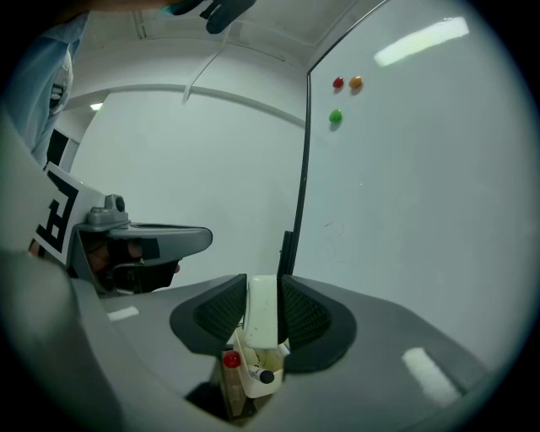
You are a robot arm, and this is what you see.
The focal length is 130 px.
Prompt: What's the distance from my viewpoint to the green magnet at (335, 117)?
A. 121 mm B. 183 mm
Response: B.

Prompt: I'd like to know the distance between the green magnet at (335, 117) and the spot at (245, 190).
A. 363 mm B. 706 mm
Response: B.

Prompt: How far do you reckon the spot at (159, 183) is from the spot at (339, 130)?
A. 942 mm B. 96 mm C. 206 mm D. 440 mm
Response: A.

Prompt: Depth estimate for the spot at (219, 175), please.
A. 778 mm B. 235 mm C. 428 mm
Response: A.

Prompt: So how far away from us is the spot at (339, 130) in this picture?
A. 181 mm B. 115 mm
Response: A.

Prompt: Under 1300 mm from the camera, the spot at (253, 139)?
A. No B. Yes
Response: B.

